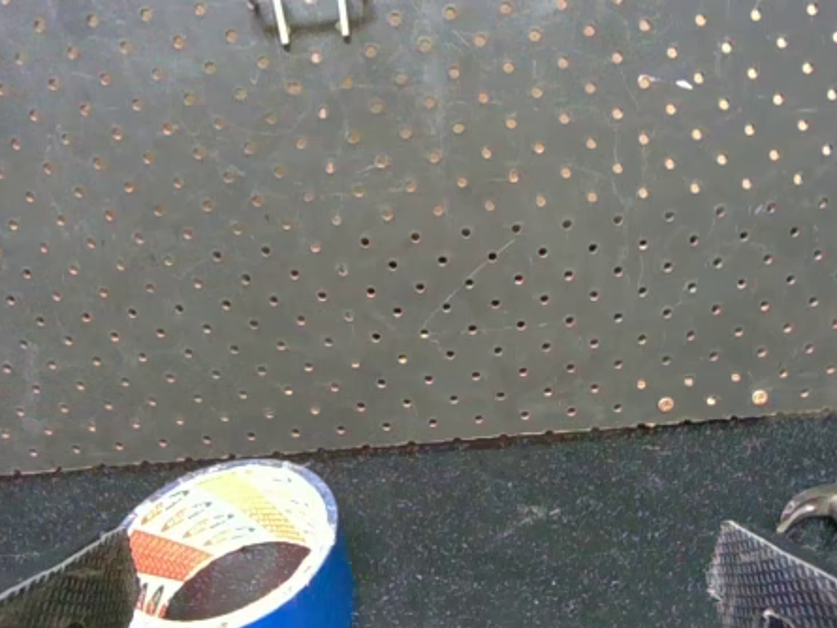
What's the spacing between the jaw tips and the tape roll? No need to be exact. Spell it out.
two hundred twenty-five millimetres
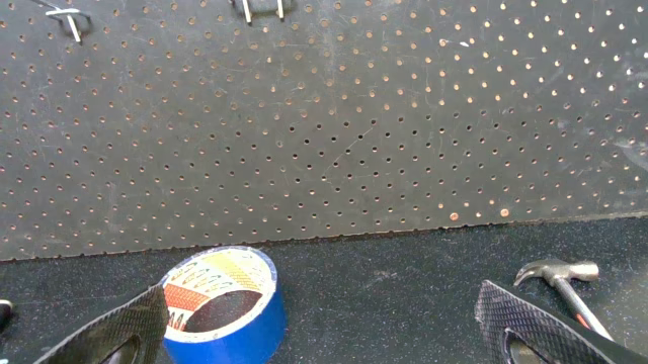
What's the spacing between the jaw tips and the hammer? No need to be exact. Spell it out.
two hundred fifty-eight millimetres
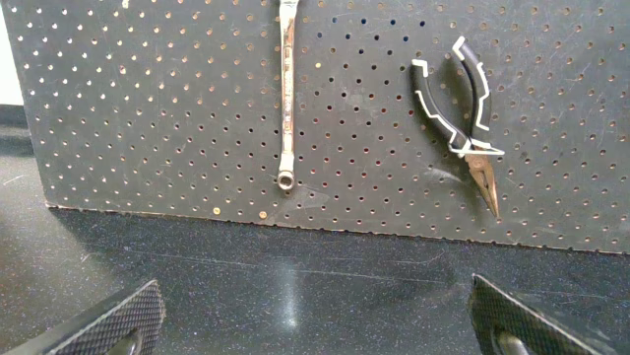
What's the spacing between the jaw tips and the slim steel wrench? No need to be exact. Spell it out.
two hundred twenty-nine millimetres
